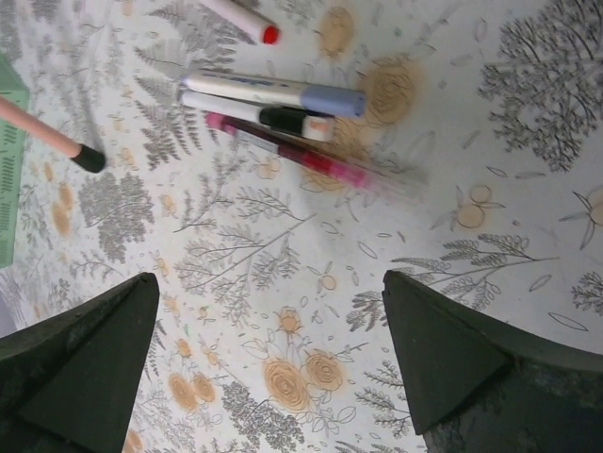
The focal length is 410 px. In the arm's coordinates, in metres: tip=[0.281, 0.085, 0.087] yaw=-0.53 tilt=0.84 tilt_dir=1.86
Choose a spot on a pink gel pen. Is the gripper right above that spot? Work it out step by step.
Pink gel pen: pixel (361, 178)
Where the gripper would land: (375, 223)
Offset right in the picture ≈ -0.006 m
Offset up in the picture ≈ 0.024 m
Picture right, in the arm's axes = (cos(yaw), sin(yaw)) = (cos(-0.53), sin(-0.53)) = (0.863, -0.506)
Picture up, in the arm's axes = (-sin(yaw), cos(yaw)) = (0.506, 0.863)
Move = offset right × picture right + offset up × picture up = -0.006 × (0.863, -0.506) + 0.024 × (0.506, 0.863) = (0.007, 0.024) m
Goal = tip + move = (0.281, 0.085) + (0.007, 0.024) = (0.288, 0.109) m
Distance to move = √(0.007² + 0.024²) = 0.025 m
Lined up (within 0.02 m)? 0.025 ≥ 0.02, so no
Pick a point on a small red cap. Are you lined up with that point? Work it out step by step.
Small red cap: pixel (272, 32)
Where the gripper would land: (375, 223)
Offset right in the picture ≈ -0.062 m
Offset up in the picture ≈ 0.094 m
Picture right, in the arm's axes = (cos(yaw), sin(yaw)) = (cos(-0.53), sin(-0.53)) = (0.863, -0.506)
Picture up, in the arm's axes = (-sin(yaw), cos(yaw)) = (0.506, 0.863)
Move = offset right × picture right + offset up × picture up = -0.062 × (0.863, -0.506) + 0.094 × (0.506, 0.863) = (-0.006, 0.112) m
Goal = tip + move = (0.281, 0.085) + (-0.006, 0.112) = (0.275, 0.197) m
Distance to move = √((-0.006)² + 0.112²) = 0.112 m
Lined up (within 0.02 m)? 0.112 ≥ 0.02, so no
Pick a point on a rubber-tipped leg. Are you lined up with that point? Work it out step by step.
Rubber-tipped leg: pixel (89, 159)
Where the gripper would land: (375, 223)
Offset right in the picture ≈ -0.255 m
Offset up in the picture ≈ 0.010 m
Picture right, in the arm's axes = (cos(yaw), sin(yaw)) = (cos(-0.53), sin(-0.53)) = (0.863, -0.506)
Picture up, in the arm's axes = (-sin(yaw), cos(yaw)) = (0.506, 0.863)
Move = offset right × picture right + offset up × picture up = -0.255 × (0.863, -0.506) + 0.010 × (0.506, 0.863) = (-0.215, 0.138) m
Goal = tip + move = (0.281, 0.085) + (-0.215, 0.138) = (0.066, 0.223) m
Distance to move = √((-0.215)² + 0.138²) = 0.255 m
Lined up (within 0.02 m)? 0.255 ≥ 0.02, so no
